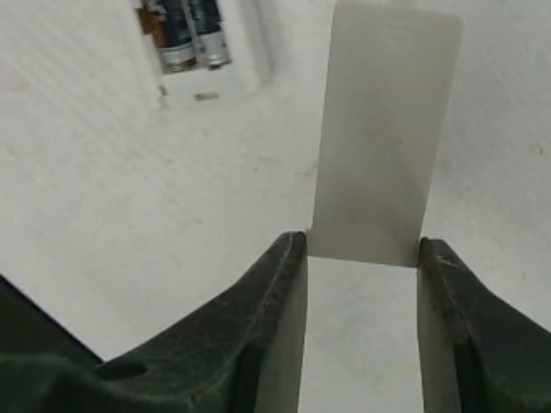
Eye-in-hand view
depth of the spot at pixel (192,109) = 220 mm
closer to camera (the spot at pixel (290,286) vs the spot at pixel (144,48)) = the spot at pixel (290,286)
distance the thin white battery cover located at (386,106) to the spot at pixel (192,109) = 110 mm
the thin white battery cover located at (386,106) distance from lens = 122 mm
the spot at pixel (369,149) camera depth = 128 mm
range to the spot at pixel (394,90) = 120 mm
